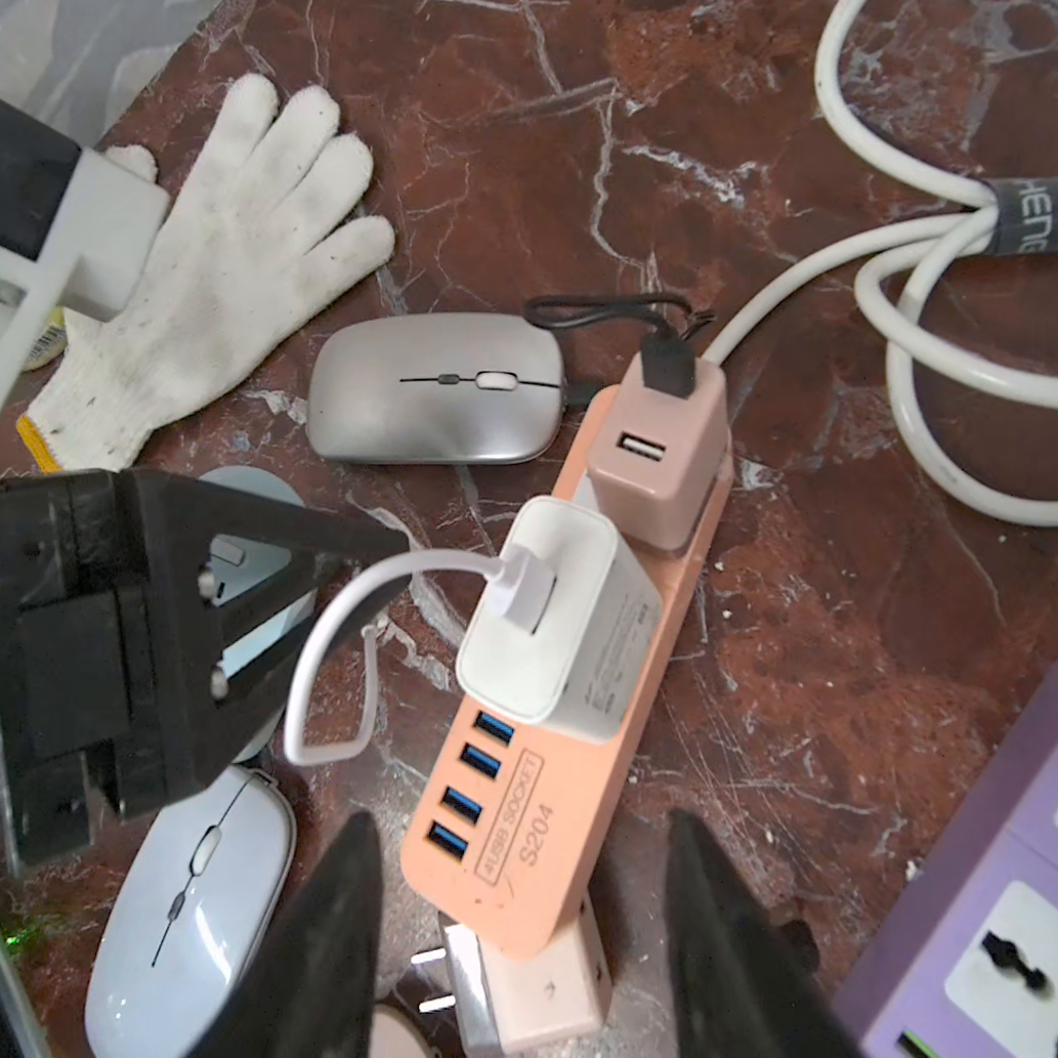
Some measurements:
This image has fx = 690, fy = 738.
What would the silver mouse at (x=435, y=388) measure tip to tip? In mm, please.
102
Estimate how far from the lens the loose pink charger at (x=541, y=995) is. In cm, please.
20.7
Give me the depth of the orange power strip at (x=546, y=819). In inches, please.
7.7
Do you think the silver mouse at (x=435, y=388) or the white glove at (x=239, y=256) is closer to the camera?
silver mouse
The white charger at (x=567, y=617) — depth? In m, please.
0.152
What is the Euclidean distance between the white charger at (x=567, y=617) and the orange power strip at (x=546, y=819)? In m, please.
0.077
